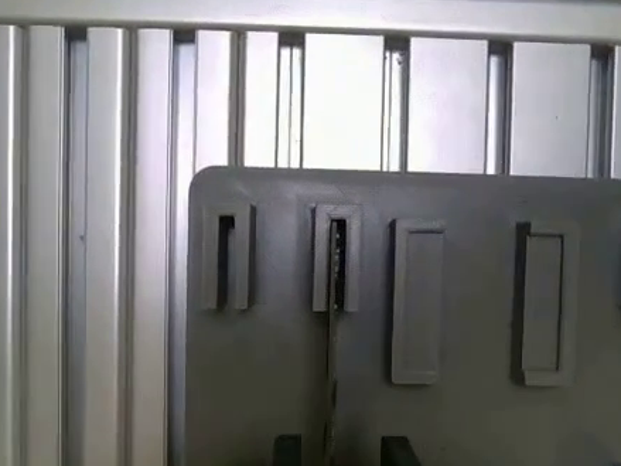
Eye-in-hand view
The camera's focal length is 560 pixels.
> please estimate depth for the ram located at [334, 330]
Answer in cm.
approximately 20 cm
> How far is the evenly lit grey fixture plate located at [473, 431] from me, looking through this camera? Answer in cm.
approximately 20 cm
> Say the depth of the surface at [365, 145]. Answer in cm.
approximately 21 cm
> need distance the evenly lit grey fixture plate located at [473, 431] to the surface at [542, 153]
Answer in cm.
approximately 11 cm
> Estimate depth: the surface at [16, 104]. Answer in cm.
approximately 21 cm
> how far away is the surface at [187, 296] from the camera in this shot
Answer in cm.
approximately 20 cm
